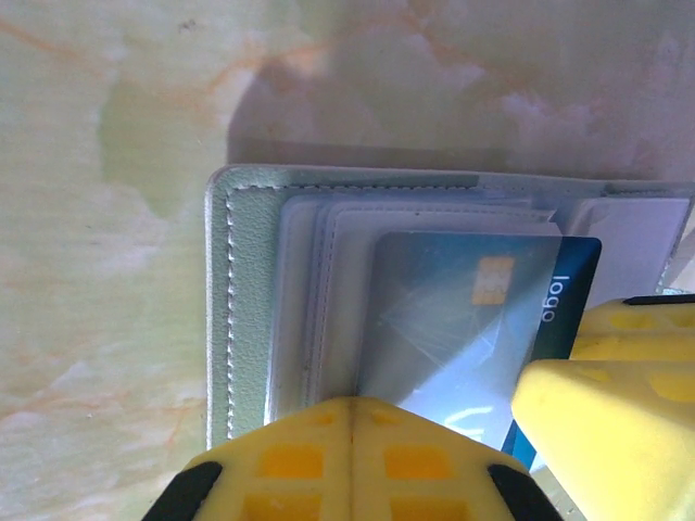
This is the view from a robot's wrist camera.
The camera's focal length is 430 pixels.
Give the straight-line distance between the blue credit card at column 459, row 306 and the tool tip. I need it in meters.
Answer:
About 0.031 meters.
